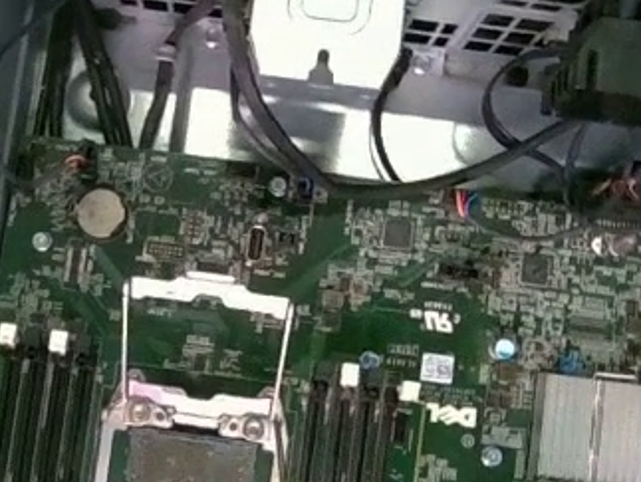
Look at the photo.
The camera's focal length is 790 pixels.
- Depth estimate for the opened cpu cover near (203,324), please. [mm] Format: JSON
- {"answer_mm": 320}
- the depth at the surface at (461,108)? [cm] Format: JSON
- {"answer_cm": 35.8}
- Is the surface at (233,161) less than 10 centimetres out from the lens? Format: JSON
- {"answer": false}
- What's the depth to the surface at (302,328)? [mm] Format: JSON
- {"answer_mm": 324}
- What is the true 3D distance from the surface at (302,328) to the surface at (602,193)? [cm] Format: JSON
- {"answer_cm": 13.6}
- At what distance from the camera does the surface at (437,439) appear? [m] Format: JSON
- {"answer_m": 0.323}
